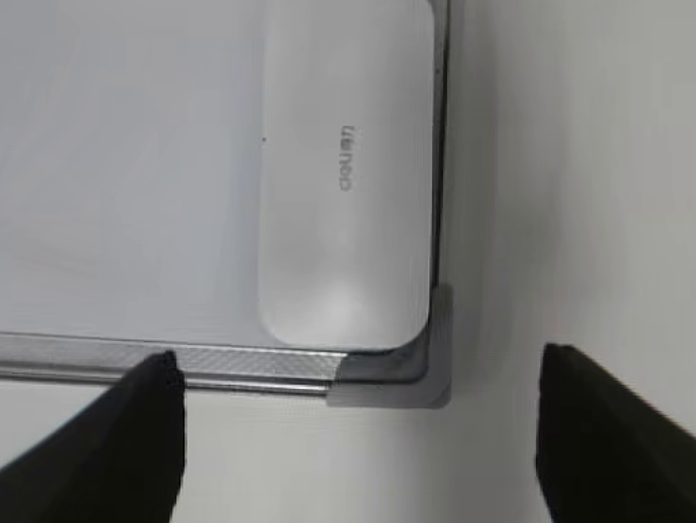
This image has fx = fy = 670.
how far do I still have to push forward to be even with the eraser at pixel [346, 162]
Roughly 0.132 meters ahead of the tips.

